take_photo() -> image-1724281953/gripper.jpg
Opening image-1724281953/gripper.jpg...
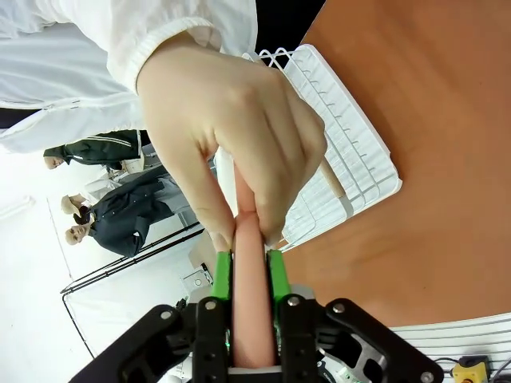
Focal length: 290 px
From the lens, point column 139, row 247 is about 8 feet away.
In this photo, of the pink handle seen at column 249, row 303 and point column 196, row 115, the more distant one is point column 196, row 115.
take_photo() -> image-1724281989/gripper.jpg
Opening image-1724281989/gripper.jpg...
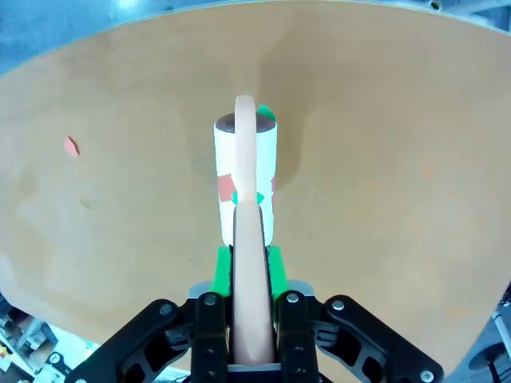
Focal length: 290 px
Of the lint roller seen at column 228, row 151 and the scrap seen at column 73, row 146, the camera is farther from the scrap.
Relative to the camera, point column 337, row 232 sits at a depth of 1 foot.
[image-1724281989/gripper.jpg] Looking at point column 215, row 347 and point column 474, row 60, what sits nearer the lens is point column 215, row 347.
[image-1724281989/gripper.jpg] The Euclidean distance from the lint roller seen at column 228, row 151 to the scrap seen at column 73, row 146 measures 1 foot.
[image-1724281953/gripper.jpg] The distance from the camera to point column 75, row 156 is 7 feet.
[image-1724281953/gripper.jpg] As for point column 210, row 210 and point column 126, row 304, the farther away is point column 126, row 304.
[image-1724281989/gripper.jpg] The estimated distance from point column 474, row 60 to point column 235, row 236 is 1 foot.
